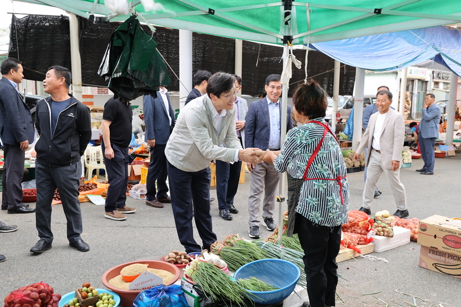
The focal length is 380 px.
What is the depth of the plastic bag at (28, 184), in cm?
683.6
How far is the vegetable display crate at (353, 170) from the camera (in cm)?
1008.6
